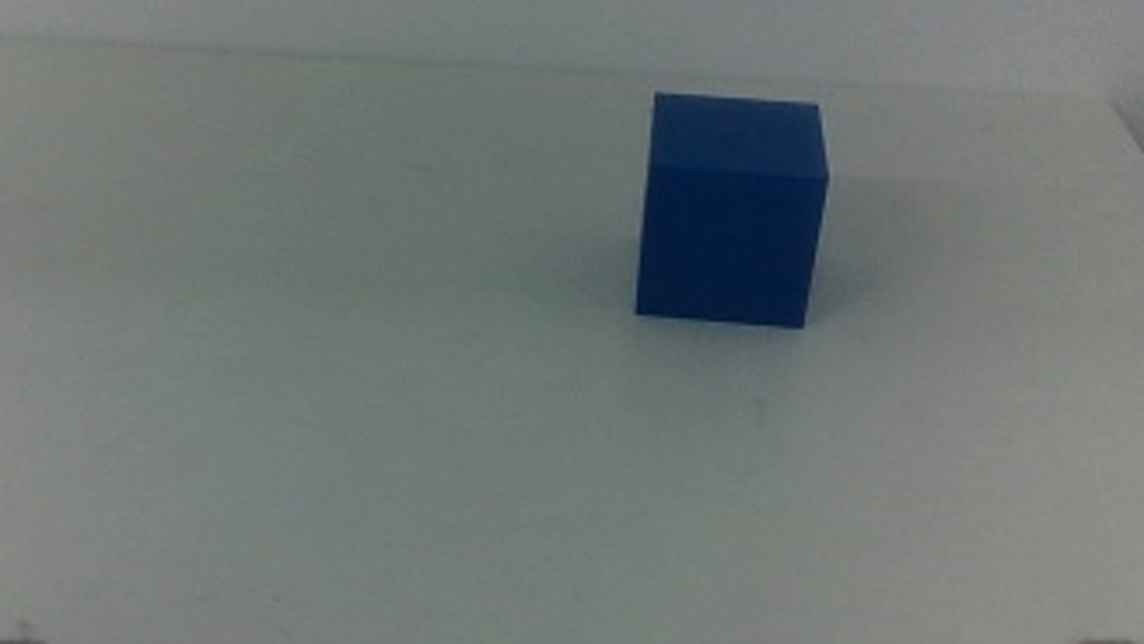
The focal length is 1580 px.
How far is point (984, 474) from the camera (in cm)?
42.1
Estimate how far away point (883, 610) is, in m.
0.374
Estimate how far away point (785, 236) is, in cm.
45.2
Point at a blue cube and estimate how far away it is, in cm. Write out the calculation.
Pixel: (736, 152)
Endpoints: (724, 318), (744, 98)
Size in the image = sqrt((744 - 724)^2 + (318 - 98)^2) = 221 px
True size ≈ 6.6 cm
Distance from the camera = focal length * true size / size in the image = 1580 * 6.6 / 221 = 47.2 cm
